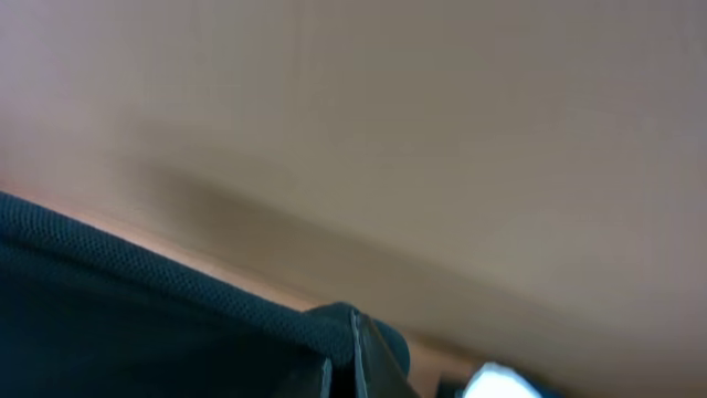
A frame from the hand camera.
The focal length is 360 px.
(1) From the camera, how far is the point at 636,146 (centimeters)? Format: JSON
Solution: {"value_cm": 25.2}
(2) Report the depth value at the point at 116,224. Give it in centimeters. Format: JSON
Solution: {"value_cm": 65.6}
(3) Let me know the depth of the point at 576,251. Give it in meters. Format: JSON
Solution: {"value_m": 0.339}
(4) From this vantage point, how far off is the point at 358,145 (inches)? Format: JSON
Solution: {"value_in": 13.6}
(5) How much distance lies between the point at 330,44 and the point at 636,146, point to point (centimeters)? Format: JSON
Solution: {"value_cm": 23.8}
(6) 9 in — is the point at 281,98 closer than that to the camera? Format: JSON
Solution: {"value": false}
